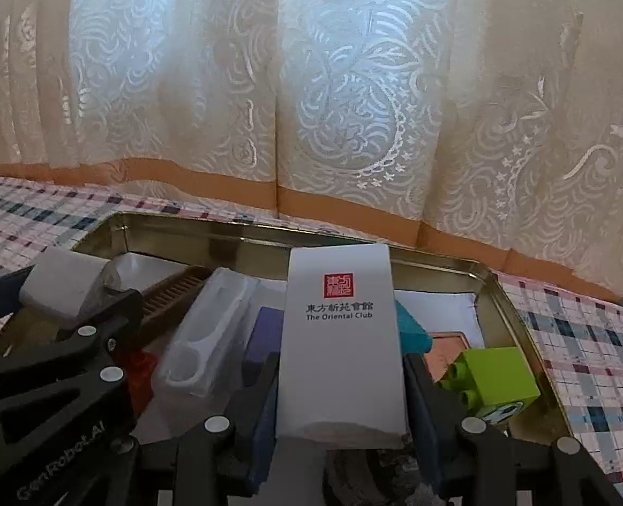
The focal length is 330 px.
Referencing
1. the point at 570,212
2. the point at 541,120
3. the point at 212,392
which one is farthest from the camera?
the point at 570,212

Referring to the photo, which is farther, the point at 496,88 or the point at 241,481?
the point at 496,88

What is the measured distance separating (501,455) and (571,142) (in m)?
0.294

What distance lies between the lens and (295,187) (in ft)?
1.083

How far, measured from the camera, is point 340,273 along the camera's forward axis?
127 millimetres

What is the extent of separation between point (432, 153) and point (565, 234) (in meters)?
0.169

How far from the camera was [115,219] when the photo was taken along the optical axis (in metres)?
0.216

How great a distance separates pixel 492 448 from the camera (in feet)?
0.188

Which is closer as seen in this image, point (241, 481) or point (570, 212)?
point (241, 481)

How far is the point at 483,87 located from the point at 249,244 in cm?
23.6

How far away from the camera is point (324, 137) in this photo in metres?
0.290

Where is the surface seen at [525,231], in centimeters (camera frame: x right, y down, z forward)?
(21.6, -2.6, 28.3)

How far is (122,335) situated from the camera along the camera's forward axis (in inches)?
4.44

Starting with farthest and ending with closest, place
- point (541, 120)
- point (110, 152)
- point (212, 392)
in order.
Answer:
point (110, 152)
point (541, 120)
point (212, 392)

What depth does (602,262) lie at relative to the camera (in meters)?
0.270

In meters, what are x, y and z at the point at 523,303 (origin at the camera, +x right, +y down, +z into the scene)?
(0.205, 0.046, 0.270)

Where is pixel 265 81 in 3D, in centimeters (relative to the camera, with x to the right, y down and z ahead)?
(-4.4, -15.5, 26.8)

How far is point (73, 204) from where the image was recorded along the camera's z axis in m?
0.329

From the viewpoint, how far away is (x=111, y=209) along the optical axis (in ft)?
1.071

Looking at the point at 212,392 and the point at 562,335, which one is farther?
the point at 562,335

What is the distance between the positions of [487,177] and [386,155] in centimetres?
9.8

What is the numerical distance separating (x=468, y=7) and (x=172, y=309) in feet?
1.027

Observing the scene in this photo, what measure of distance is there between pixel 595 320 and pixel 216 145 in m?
0.452
